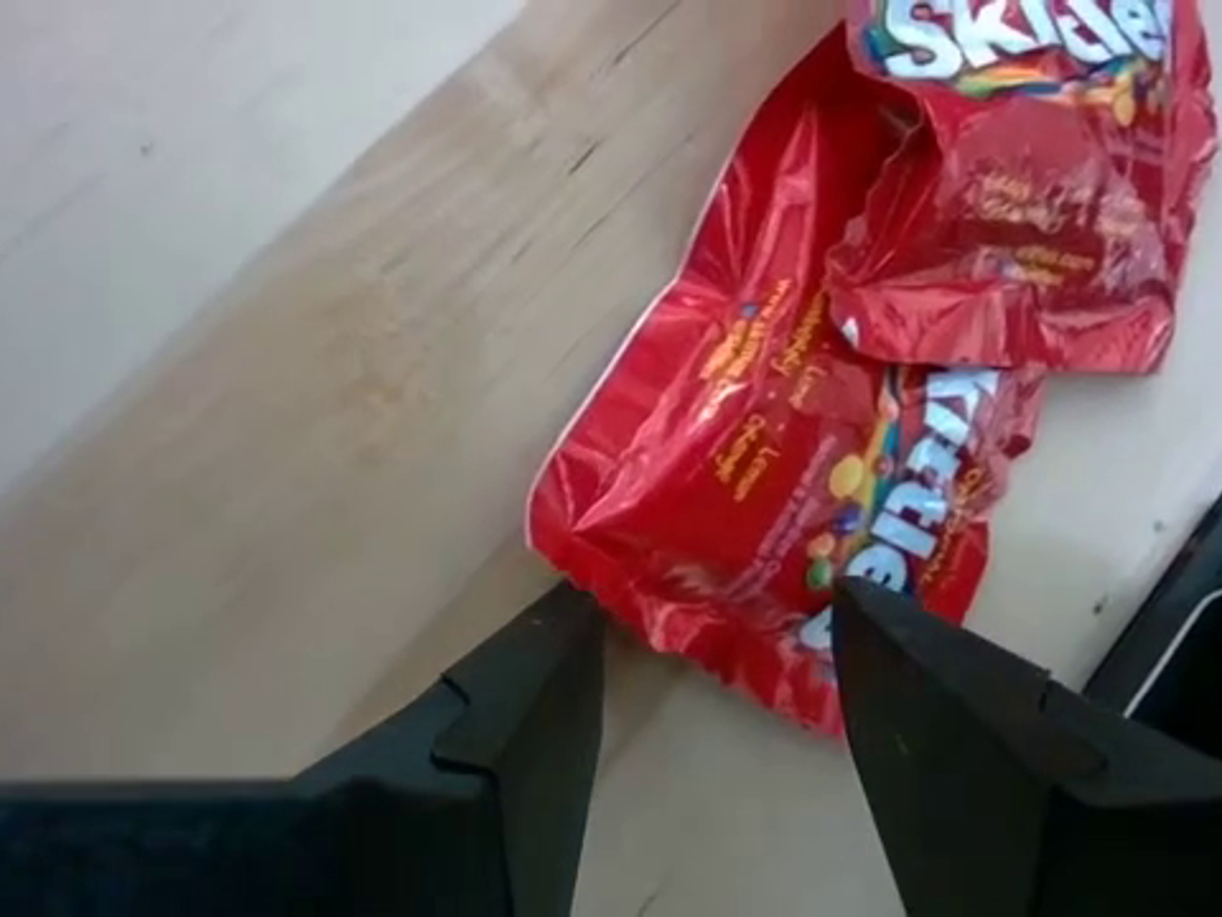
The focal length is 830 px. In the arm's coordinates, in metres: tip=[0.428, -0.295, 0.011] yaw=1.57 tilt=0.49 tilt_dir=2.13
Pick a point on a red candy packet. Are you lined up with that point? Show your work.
Red candy packet: pixel (772, 467)
Going straight down, the gripper lands at: (722, 610)
Offset right in the picture ≈ 0.004 m
Offset up in the picture ≈ 0.020 m
Picture right, in the arm's axes = (cos(yaw), sin(yaw)) = (cos(1.57), sin(1.57)) = (0.001, 1.000)
Picture up, in the arm's axes = (-sin(yaw), cos(yaw)) = (-1.000, 0.001)
Move = offset right × picture right + offset up × picture up = 0.004 × (0.001, 1.000) + 0.020 × (-1.000, 0.001) = (-0.020, 0.004) m
Target = tip + move = (0.428, -0.295) + (-0.020, 0.004) = (0.408, -0.291) m
Length of the move = √((-0.020)² + 0.004²) = 0.02040 m
Lined up (within 0.02 m)? 0.02040 ≥ 0.02, so no
